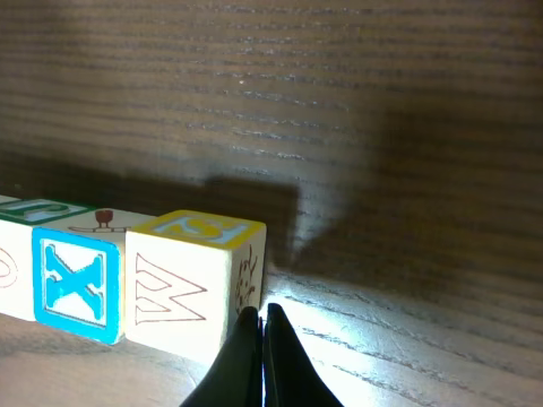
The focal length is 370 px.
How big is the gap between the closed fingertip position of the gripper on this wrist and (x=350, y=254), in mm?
35

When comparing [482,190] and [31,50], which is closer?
[482,190]

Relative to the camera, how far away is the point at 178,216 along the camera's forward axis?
0.104m

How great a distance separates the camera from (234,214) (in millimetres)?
114

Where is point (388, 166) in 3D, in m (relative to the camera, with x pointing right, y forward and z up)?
(0.032, 0.100, 0.010)

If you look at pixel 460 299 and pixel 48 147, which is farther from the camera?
pixel 48 147

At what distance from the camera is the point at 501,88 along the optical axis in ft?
0.298

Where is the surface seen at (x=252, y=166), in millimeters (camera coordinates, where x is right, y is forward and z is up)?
(-6, 111, 11)

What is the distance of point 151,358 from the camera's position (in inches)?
5.20

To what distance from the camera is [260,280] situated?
10.8 centimetres

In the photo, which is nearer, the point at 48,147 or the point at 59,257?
the point at 59,257

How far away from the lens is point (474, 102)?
0.304ft

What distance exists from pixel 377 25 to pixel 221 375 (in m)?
0.090

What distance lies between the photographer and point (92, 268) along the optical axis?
0.090 metres

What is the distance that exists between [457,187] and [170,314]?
3.13 inches

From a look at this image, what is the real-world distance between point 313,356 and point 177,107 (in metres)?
0.089

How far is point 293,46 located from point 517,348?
10.1cm

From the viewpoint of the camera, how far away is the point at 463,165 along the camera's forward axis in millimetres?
96

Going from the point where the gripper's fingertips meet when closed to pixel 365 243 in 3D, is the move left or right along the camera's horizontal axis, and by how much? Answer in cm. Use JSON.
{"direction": "right", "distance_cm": 3.1}

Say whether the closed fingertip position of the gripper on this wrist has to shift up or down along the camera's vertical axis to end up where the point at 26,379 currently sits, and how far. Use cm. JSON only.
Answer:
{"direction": "down", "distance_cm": 4.1}

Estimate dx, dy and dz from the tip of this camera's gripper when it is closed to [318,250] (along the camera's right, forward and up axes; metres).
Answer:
(0.018, 0.015, 0.021)

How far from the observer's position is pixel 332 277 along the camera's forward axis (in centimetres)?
11.0

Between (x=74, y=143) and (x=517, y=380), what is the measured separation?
154mm

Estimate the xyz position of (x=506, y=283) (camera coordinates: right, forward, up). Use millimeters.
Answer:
(61, 98, -21)

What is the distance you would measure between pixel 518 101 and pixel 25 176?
0.160 meters
